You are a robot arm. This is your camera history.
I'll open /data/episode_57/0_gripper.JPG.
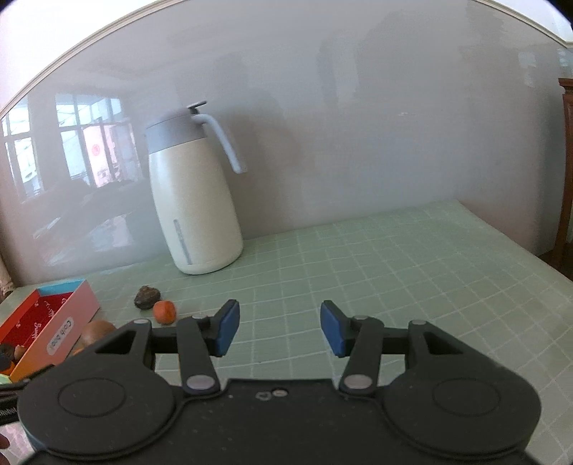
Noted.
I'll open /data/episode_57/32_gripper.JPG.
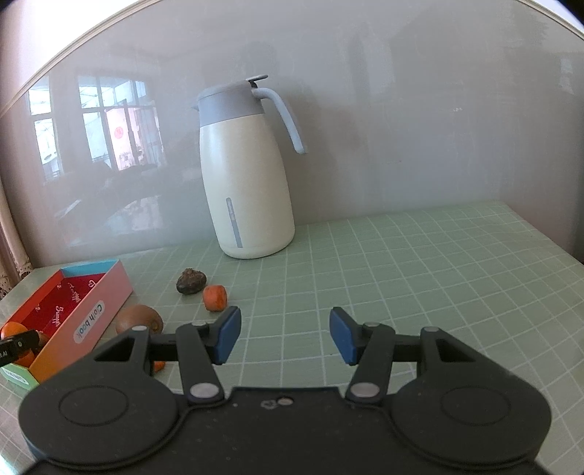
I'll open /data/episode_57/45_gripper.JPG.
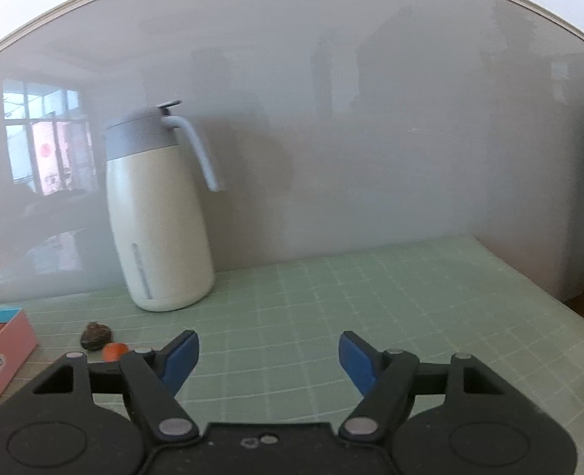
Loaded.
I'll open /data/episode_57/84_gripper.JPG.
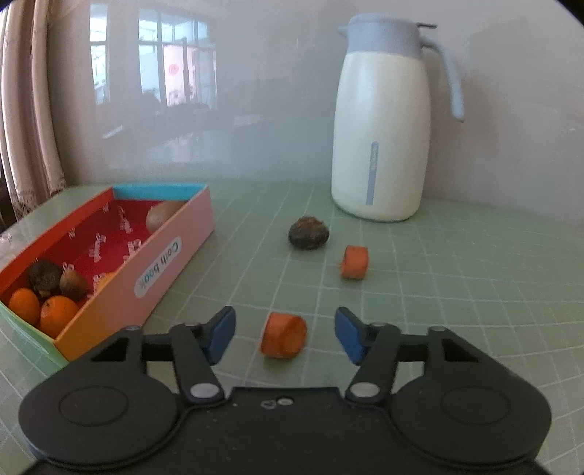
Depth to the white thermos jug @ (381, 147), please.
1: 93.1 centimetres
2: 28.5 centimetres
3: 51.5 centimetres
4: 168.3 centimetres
2

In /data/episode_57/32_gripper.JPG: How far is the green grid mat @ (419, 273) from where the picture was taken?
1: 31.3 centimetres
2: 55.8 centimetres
1

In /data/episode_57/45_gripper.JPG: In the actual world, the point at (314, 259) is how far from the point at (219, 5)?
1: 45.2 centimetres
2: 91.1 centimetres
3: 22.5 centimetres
1

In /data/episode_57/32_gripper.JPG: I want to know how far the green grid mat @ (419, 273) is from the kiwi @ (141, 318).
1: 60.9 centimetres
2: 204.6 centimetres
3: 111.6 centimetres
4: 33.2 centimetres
4

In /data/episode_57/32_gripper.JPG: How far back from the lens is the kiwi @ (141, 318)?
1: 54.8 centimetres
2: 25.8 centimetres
2

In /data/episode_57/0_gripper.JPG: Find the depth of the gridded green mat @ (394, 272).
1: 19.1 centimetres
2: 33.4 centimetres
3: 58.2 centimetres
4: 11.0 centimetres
2

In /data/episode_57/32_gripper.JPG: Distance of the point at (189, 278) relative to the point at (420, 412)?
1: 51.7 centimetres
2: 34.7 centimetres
2

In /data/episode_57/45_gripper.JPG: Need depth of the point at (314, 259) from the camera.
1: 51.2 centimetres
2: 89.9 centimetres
1

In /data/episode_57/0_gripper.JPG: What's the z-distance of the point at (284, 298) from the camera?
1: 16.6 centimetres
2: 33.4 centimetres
2

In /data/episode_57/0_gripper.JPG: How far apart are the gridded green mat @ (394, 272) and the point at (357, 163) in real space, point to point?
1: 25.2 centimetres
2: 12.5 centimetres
1

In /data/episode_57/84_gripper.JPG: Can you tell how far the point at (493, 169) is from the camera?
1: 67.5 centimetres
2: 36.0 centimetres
2

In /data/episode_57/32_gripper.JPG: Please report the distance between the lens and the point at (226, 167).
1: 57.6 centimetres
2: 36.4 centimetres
2

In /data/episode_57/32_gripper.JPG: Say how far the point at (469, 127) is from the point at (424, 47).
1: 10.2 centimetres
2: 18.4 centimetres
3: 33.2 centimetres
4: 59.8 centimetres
2

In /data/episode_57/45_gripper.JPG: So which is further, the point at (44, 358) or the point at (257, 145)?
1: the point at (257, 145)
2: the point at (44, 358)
1

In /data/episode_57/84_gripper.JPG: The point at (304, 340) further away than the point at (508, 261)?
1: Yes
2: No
2

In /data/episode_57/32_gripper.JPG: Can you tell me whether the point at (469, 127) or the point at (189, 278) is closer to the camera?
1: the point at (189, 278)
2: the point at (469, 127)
1

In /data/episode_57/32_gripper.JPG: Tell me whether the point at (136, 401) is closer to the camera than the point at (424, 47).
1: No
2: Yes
2

